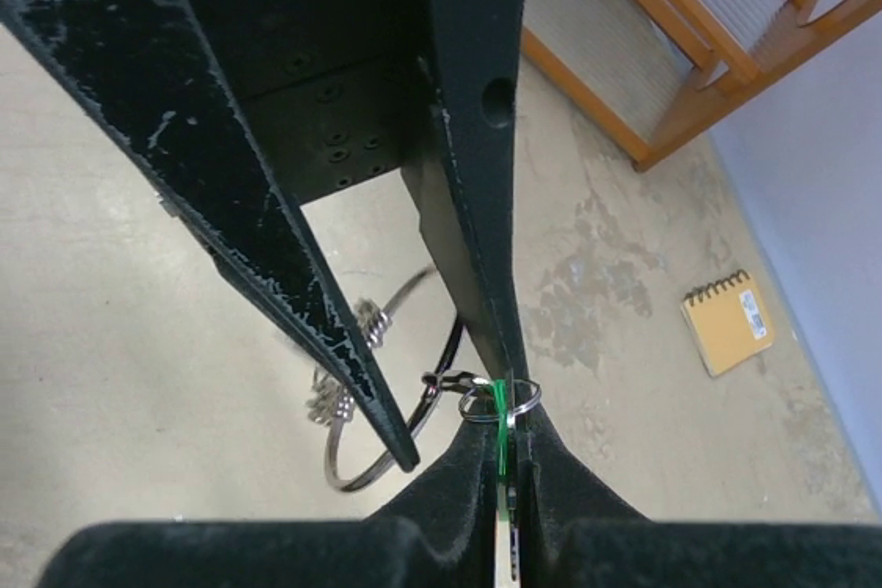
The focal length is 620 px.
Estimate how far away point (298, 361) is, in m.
0.44
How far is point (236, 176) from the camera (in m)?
0.10
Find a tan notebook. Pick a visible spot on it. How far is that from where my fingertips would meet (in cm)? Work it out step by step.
Where the fingertips would meet: pixel (507, 409), depth: about 15.0 cm
Tan notebook: pixel (727, 319), depth: about 62.2 cm
Ahead = object depth - fingertip depth = 62.2 - 15.0 = 47.2 cm
Right of the fingertips: about 21.8 cm
Down from the fingertips: about -4.1 cm
Distance = sqrt(ahead^2 + right^2 + down^2) = sqrt(47.2^2 + 21.8^2 + (-4.1)^2) = 52.2 cm
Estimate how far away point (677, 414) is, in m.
0.58
